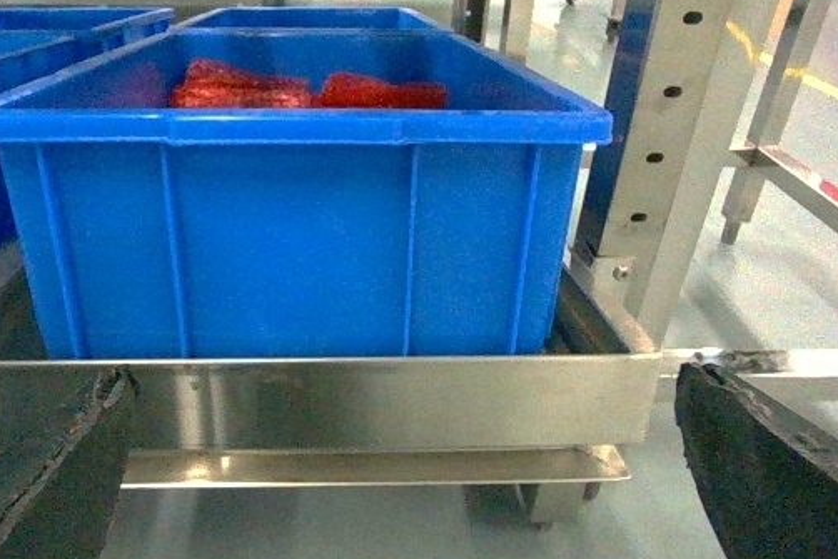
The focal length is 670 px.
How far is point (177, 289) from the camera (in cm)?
38.6
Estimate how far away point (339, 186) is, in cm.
36.4
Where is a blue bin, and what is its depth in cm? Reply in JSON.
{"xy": [187, 232], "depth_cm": 37.6}
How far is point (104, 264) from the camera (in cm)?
38.5
